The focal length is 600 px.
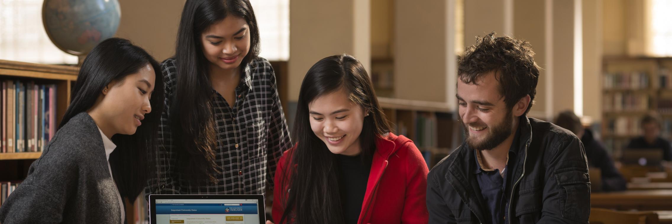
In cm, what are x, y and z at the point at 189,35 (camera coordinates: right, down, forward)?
(-48, -25, 196)

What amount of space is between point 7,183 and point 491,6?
237 inches

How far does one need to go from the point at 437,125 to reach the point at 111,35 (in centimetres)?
357

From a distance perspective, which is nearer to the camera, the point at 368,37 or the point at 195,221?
the point at 195,221

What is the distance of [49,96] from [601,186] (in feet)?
12.5

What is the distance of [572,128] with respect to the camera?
15.7ft

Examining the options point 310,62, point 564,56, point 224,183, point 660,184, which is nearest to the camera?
point 224,183

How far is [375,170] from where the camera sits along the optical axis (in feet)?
6.29

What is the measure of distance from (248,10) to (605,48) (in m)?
11.1

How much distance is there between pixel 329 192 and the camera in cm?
193

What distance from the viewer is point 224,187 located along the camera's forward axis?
2.15 metres

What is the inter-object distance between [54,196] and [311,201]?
784 millimetres

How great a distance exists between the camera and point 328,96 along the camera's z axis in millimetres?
1865

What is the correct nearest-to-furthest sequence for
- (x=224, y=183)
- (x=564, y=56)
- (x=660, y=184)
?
1. (x=224, y=183)
2. (x=660, y=184)
3. (x=564, y=56)

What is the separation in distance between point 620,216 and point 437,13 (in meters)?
3.89

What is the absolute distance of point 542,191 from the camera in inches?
67.7

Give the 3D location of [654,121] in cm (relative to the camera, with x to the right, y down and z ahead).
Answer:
(422, 12, 796)

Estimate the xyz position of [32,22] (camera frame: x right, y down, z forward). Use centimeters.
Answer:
(-426, -125, 843)

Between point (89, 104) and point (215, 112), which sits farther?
point (215, 112)

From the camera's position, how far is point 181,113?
1976mm

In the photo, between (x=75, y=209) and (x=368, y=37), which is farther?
(x=368, y=37)

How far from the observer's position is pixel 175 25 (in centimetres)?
293

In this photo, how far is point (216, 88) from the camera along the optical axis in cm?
213
